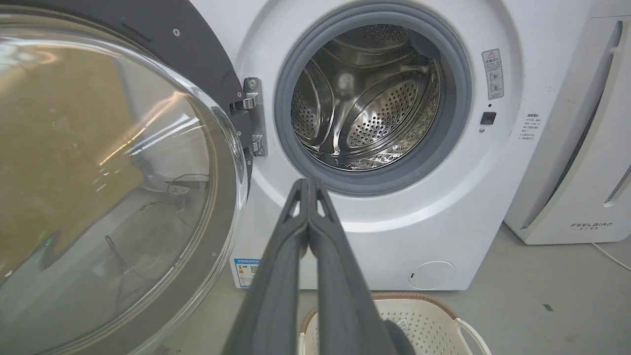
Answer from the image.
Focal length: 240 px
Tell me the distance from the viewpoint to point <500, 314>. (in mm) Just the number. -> 579
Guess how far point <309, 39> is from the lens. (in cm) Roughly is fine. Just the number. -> 36
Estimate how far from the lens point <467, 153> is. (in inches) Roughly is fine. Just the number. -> 17
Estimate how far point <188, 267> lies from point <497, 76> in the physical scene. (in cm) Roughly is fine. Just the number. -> 54
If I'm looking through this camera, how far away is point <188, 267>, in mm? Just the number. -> 313
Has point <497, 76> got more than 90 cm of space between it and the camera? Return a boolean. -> false
